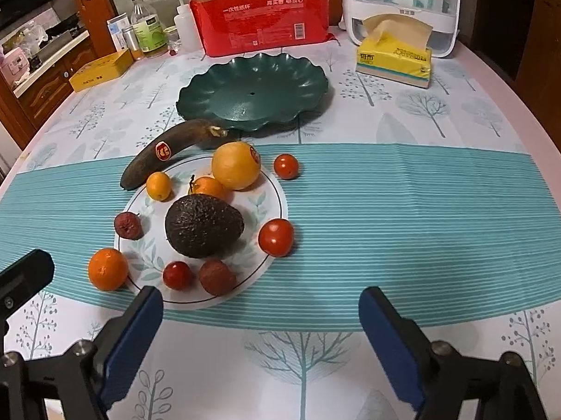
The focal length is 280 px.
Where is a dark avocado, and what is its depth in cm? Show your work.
Position in the image: (204, 232)
Edge pixels: (166, 214), (238, 240)
Apparent size = √((238 − 166)² + (240 − 214)²) = 77 px
Physical size ≈ 7.0 cm
Distance = focal length × physical size / apparent size = 280 × 7.0 / 77 = 25.5 cm
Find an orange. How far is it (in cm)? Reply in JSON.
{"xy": [108, 268], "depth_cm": 24.6}
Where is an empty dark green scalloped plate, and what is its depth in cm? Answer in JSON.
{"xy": [252, 96], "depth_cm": 42.4}
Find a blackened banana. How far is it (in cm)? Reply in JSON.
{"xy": [166, 153], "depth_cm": 34.2}
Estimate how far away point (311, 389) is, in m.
0.190
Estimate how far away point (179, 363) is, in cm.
21.5
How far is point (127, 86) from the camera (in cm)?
56.7
